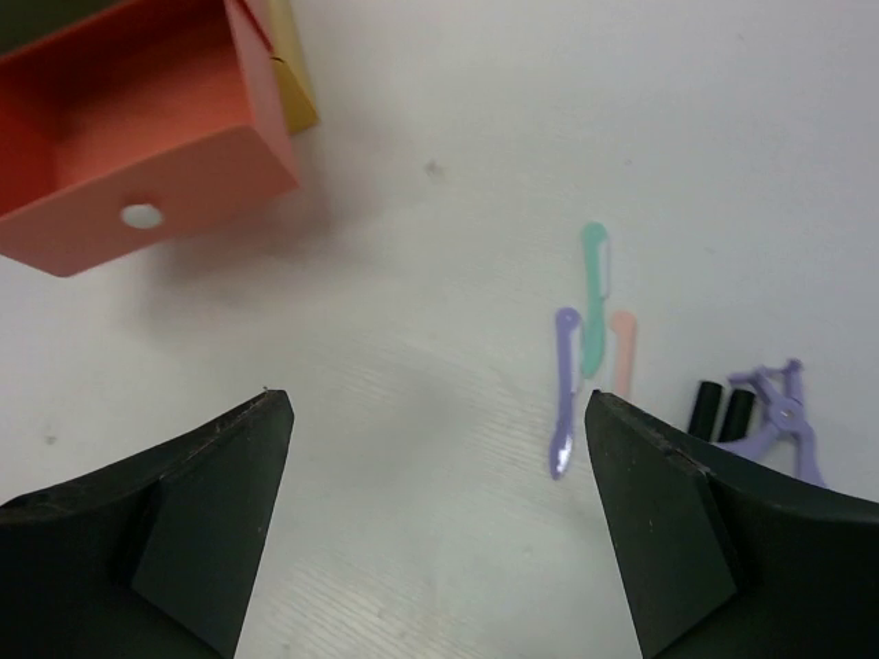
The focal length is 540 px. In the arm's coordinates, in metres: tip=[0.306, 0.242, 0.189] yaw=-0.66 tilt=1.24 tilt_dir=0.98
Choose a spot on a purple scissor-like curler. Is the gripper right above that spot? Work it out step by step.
Purple scissor-like curler: at (783, 408)
Going straight down, the gripper lands at: (510, 477)
Offset right in the image: about 0.147 m
Offset up in the image: about 0.029 m
Image right, in the arm's axes = (cos(yaw), sin(yaw)) = (cos(-0.66), sin(-0.66)) = (0.790, -0.613)
Image up, in the arm's axes = (-sin(yaw), cos(yaw)) = (0.613, 0.790)
Move = offset right * image right + offset up * image up = 0.147 * (0.790, -0.613) + 0.029 * (0.613, 0.790) = (0.134, -0.067) m
Target = tip + move = (0.306, 0.242) + (0.134, -0.067) = (0.440, 0.175) m
Distance to move = sqrt(0.134^2 + (-0.067)^2) = 0.150 m
Lined up (within 0.02 m)? 0.150 >= 0.02, so no
